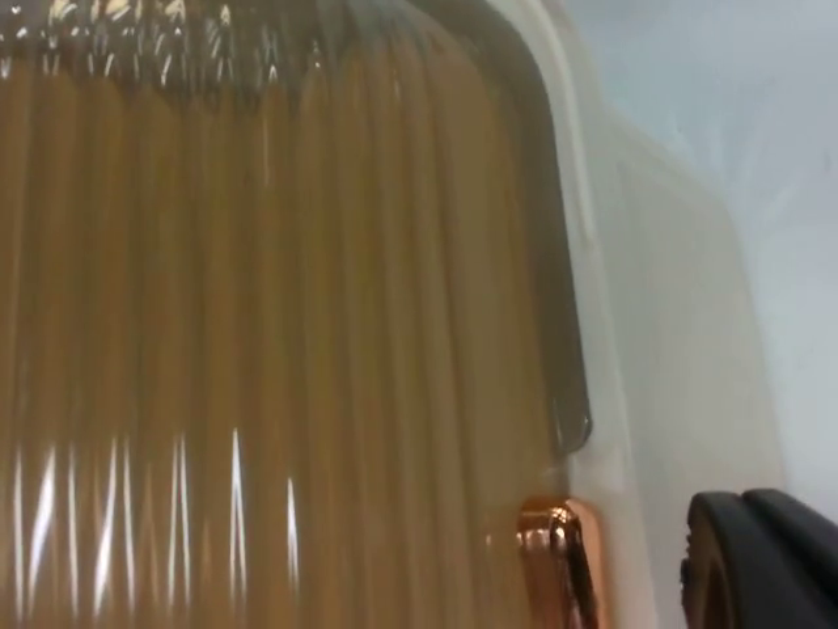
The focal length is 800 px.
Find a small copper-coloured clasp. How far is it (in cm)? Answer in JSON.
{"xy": [562, 552], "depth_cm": 16.2}
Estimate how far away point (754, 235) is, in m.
0.277
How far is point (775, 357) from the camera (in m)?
0.267
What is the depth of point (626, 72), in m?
0.322
